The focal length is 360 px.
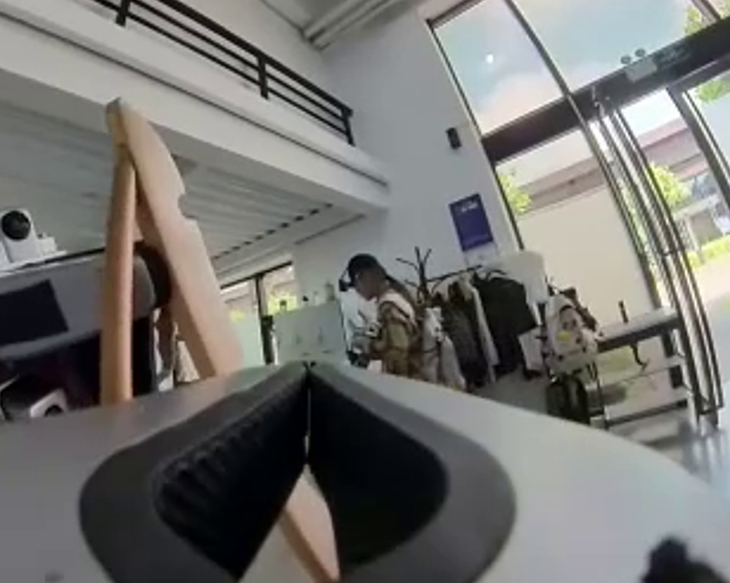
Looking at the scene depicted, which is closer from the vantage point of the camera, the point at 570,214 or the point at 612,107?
the point at 612,107

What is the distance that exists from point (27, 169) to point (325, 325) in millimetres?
2922

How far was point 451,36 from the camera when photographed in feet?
11.352

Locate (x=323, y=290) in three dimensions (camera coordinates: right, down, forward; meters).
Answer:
(-0.418, -0.005, 3.682)

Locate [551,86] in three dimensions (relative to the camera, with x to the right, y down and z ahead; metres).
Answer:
(1.889, -1.862, 2.951)

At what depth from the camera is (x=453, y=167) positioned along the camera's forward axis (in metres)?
3.232

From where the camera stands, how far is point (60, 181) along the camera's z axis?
2.163m

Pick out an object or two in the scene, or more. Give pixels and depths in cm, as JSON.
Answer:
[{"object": "blue wall sign", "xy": [470, 221], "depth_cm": 315.7}]

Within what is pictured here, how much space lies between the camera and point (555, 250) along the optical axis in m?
3.077

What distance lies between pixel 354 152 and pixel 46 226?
327.8cm

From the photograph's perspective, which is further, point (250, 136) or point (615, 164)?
point (615, 164)

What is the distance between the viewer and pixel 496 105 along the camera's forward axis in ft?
10.640

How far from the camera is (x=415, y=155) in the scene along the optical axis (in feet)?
11.201

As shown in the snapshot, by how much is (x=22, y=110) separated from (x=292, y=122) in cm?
190.4

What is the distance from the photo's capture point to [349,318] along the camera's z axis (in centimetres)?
331.5

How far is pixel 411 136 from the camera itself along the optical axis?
3.445m

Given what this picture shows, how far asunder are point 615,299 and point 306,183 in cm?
272.5
